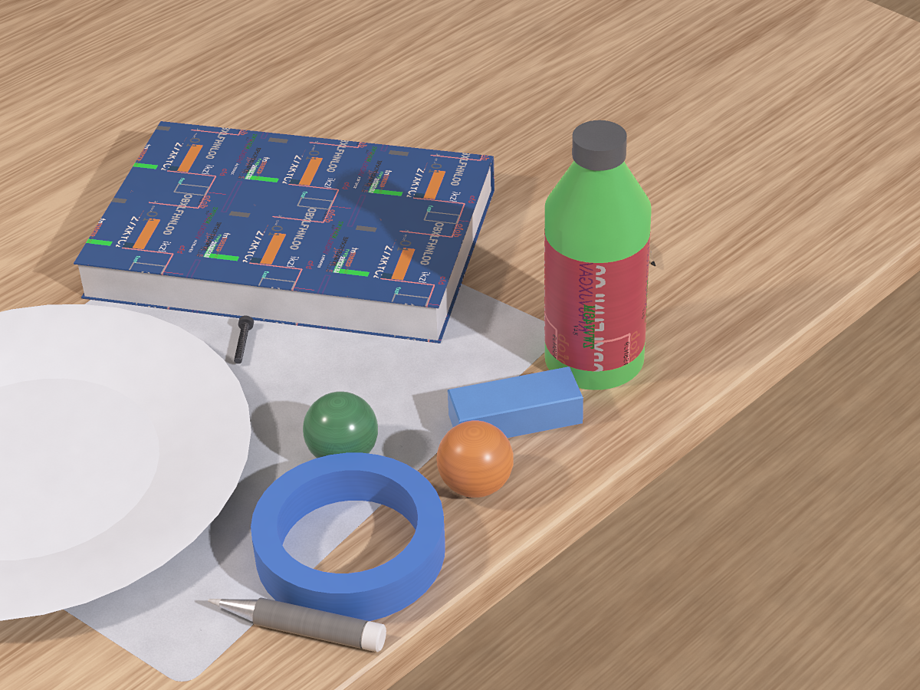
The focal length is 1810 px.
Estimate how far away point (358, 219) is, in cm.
116.7
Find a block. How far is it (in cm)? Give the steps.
Position in the image: (520, 402)
Opposite edges: (450, 418), (580, 394)
Span in pixels = sqrt((580 - 450)^2 + (418 - 394)^2) = 132 px
Real span: about 7.7 cm
Depth = focal length * real span / span in pixels = 1810 * 7.7 / 132 = 105.6 cm
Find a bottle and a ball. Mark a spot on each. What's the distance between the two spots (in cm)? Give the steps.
Bottle: pixel (596, 262), depth: about 101.8 cm
Ball: pixel (340, 425), depth: about 101.0 cm
Difference across the image: about 17.0 cm
Depth difference = 101.8 - 101.0 = 0.8 cm
Total distance = sqrt(difference across the image^2 + depth difference^2) = sqrt(17.0^2 + 0.8^2) = 17.0 cm
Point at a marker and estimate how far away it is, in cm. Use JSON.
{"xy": [308, 622], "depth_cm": 93.6}
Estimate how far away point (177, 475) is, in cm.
102.5
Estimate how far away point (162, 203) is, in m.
1.187
